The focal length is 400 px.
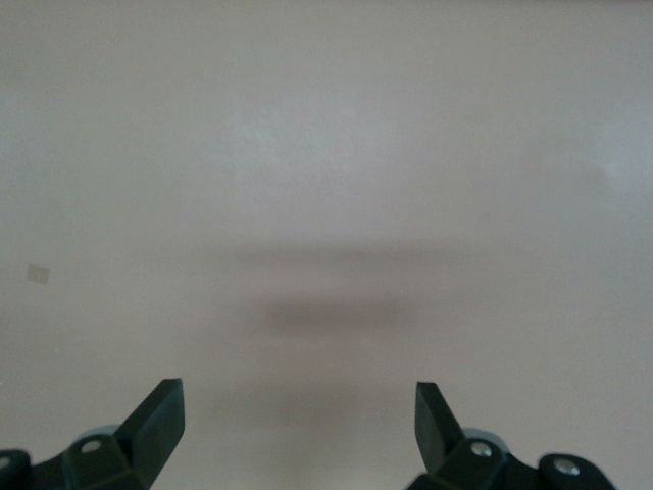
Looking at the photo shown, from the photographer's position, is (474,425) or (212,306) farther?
(474,425)

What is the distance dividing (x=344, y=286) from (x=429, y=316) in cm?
13.7

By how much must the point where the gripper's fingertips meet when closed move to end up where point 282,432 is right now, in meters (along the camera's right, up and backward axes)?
(-0.062, -0.228, -0.445)

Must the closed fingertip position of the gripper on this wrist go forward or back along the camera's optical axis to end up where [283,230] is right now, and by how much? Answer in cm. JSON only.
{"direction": "forward", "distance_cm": 40.5}

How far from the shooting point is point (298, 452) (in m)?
0.614

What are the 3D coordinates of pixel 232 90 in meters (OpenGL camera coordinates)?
(-0.134, 0.216, -0.543)

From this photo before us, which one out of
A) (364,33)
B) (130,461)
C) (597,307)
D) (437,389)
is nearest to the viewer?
(130,461)

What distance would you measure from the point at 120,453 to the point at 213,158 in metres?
0.490

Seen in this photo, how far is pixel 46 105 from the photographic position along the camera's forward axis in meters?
0.536

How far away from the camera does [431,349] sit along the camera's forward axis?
1.970ft

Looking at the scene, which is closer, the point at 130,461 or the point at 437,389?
the point at 130,461

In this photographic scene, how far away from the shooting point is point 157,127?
0.545 meters

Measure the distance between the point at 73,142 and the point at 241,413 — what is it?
46.1 cm

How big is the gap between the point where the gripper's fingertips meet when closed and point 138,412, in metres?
0.064

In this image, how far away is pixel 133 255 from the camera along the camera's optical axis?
56.6cm

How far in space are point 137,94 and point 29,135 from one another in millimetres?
161

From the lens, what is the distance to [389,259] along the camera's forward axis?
1.905 ft

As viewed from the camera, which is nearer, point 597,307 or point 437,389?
point 437,389

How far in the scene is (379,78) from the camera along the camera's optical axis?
0.548 m

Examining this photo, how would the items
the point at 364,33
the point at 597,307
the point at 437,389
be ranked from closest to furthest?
the point at 437,389
the point at 364,33
the point at 597,307

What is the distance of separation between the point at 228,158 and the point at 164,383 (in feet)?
1.479

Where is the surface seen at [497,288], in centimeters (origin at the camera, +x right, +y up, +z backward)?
(25.3, -6.3, -59.3)

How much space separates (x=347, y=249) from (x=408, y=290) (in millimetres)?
110

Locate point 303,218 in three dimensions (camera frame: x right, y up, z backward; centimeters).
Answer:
(-3.7, 4.0, -56.8)

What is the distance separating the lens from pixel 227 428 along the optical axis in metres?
0.605

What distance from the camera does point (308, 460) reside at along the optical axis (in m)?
0.616

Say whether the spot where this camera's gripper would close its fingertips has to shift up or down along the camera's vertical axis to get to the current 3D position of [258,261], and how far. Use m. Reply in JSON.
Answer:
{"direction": "up", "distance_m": 0.038}
